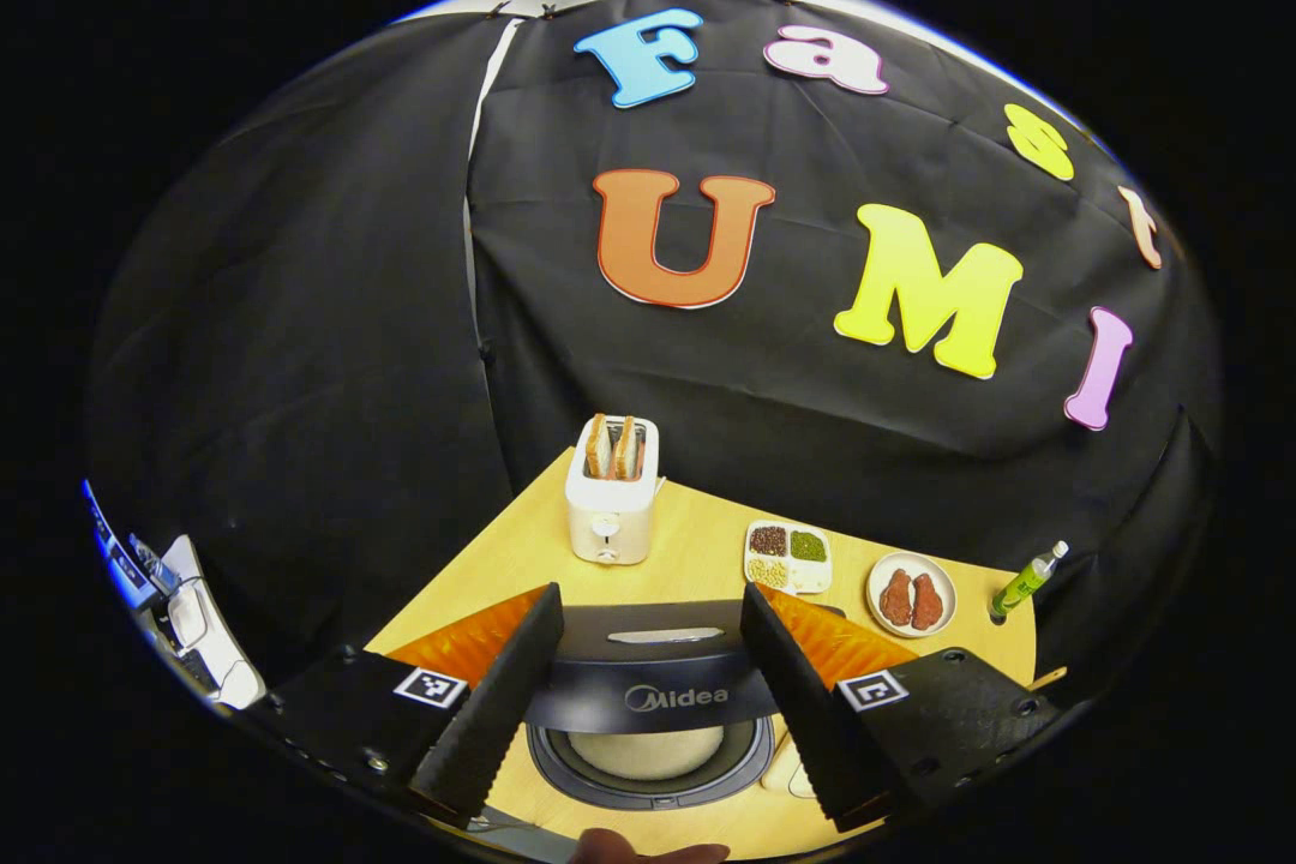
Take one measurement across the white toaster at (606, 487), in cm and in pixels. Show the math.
Real span ≈ 11.0 cm
Opposite edges: (567, 481), (654, 496)
Apparent span = √((654 − 567)² + (496 − 481)²) = 88 px
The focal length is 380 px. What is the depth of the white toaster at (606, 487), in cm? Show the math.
Depth = focal length × real span / apparent span = 380 × 11.0 / 88 = 47.5 cm
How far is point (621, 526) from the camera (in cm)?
46.1
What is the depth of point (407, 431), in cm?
70.5
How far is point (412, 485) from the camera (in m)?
0.764
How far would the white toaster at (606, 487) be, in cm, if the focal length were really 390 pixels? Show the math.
Depth = focal length × real span / apparent span = 390 × 11.0 / 88 = 48.8 cm
